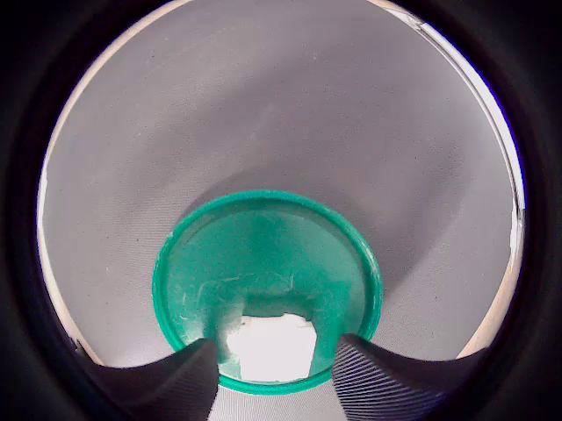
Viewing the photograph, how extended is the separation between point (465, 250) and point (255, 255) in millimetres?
108

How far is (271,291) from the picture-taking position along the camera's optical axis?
8.2 centimetres

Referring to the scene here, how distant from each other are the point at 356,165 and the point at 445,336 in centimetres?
12.1

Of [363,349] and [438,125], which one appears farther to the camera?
[438,125]

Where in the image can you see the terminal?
(274, 346)

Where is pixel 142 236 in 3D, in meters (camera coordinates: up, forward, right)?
(-0.007, 0.082, -0.055)

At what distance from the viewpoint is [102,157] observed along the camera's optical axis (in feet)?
0.259

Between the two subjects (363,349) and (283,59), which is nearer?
(363,349)

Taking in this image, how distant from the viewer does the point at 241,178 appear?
8.4cm

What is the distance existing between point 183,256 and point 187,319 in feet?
0.083

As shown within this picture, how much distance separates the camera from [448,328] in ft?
0.305

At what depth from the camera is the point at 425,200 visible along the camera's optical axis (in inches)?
3.48

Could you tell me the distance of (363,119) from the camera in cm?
8.6

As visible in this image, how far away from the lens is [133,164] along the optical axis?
81 millimetres

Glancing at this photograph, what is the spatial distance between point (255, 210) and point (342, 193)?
3.0cm

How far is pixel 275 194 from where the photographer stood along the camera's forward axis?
8.0 centimetres

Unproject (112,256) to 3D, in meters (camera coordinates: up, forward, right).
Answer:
(-0.018, 0.081, -0.077)

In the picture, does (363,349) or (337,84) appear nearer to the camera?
(363,349)
